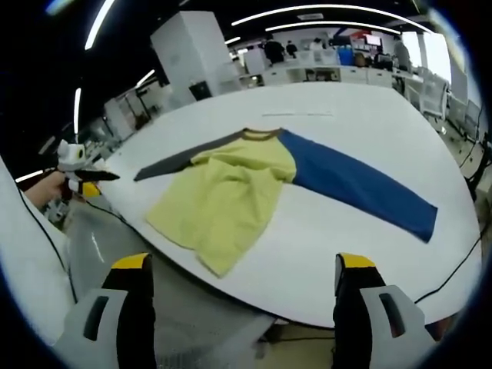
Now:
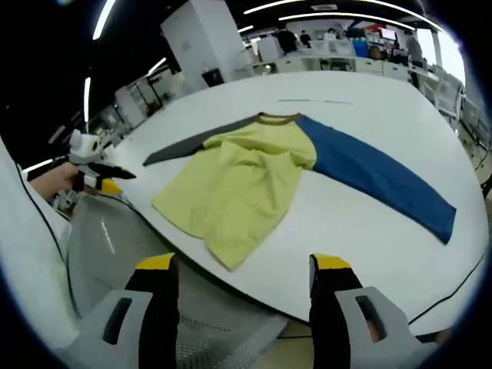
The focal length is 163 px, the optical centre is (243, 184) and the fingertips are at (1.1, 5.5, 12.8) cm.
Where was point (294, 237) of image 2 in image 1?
[279, 245]
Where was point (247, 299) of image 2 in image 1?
[235, 302]
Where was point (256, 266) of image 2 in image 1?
[244, 273]
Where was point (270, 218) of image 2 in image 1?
[254, 229]
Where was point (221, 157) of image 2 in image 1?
[208, 173]
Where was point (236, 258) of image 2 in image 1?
[224, 266]
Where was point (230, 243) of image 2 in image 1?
[218, 253]
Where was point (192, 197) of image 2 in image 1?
[182, 212]
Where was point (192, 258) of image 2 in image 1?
[183, 267]
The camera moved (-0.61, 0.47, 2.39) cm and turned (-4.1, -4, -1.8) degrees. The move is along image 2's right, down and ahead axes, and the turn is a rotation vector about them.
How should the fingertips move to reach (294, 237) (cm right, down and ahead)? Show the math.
Same point in image 1: (279, 245)
Lens distortion: small
Corrected for the turn = (279, 245) rotated by (4.1, 4, 1.8) degrees = (288, 234)
Parallax in x = 288 − 294 = -6 px, too small to triangulate
Depth by eye ≈ 19.9 cm
Right of the camera ≈ 6.8 cm
Down from the camera ≈ 7.0 cm
Offset = (right, down, depth) − fingertips = (6.8, 7.0, 19.9) − (1.1, 5.5, 12.8) = (5.7, 1.5, 7.1) cm
Between the fingers? no
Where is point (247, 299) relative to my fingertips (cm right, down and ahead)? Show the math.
Same point in image 1: (235, 302)
Lens distortion: too large to triangulate
Depth by eye ≈ 17.4 cm
Right of the camera ≈ 0.5 cm
Down from the camera ≈ 14.9 cm
Offset = (right, down, depth) − fingertips = (0.5, 14.9, 17.4) − (1.1, 5.5, 12.8) = (-0.6, 9.4, 4.6) cm
Between the fingers? no
